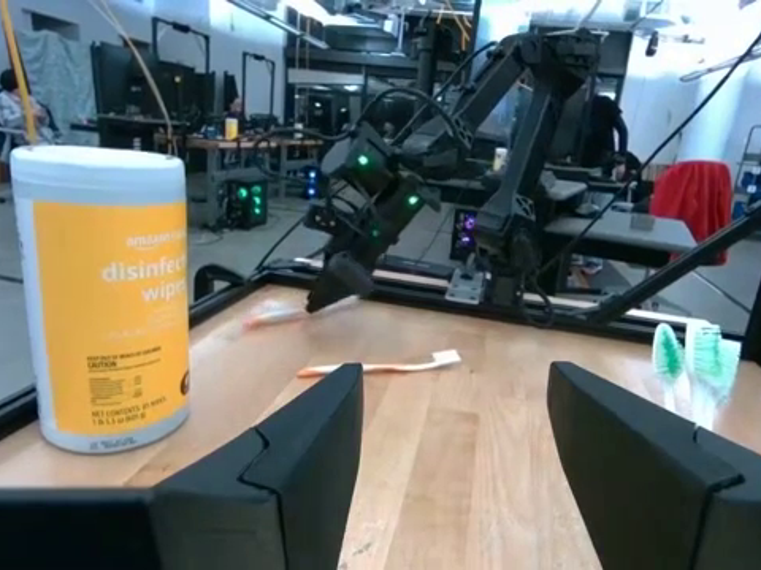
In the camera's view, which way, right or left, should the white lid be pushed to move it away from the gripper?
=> Left
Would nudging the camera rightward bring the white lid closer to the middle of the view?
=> No
